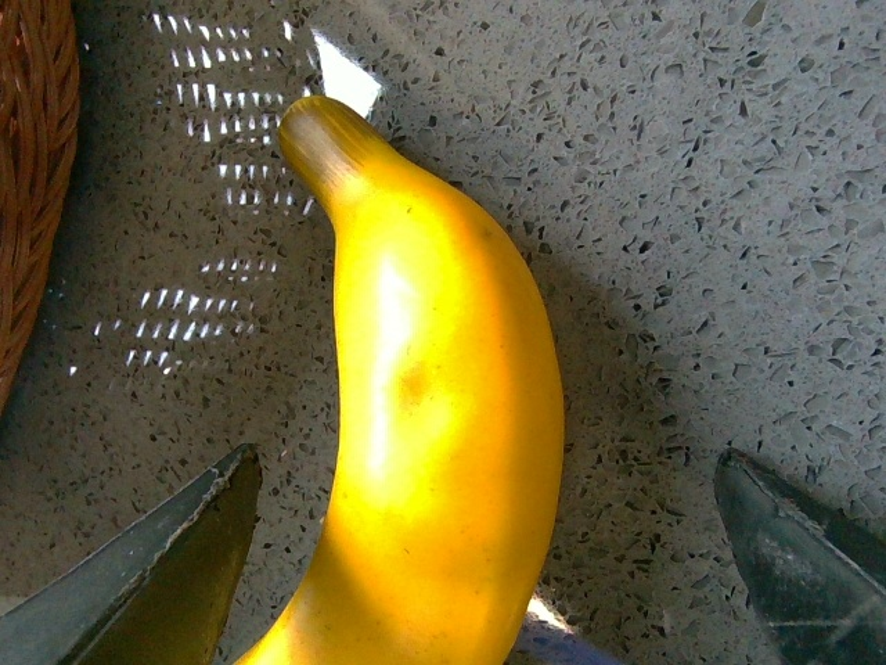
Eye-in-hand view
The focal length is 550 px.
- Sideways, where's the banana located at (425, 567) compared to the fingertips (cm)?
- 1.0 cm to the left
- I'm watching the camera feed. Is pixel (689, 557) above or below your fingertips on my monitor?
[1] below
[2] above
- 1
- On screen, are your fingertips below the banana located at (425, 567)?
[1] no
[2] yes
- 1
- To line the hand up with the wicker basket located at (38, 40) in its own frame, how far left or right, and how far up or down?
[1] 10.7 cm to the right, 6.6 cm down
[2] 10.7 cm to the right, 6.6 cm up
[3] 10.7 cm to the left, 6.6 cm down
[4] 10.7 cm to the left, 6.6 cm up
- 4
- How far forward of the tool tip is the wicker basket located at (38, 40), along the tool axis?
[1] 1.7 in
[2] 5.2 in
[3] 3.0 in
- 3
